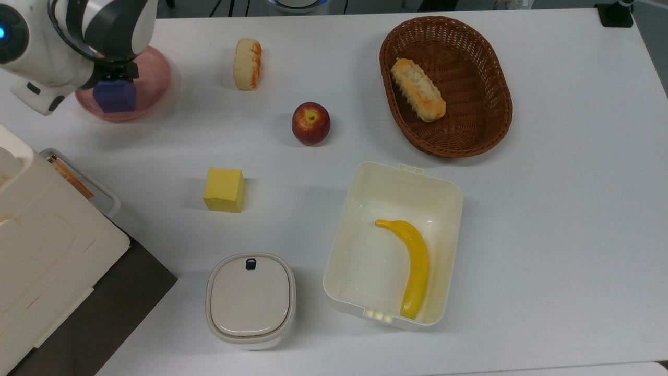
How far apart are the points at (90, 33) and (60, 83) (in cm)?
12.4
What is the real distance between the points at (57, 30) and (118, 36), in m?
0.095
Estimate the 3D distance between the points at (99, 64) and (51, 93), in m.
0.102
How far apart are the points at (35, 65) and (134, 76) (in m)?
0.259
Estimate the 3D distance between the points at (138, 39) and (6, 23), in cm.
14.8
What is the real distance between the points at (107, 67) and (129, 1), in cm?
24.3
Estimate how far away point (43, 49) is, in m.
0.595
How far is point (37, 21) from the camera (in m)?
0.588
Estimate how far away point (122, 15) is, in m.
0.605
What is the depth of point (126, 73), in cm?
82.4
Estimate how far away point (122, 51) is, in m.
0.637
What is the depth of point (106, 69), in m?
0.808
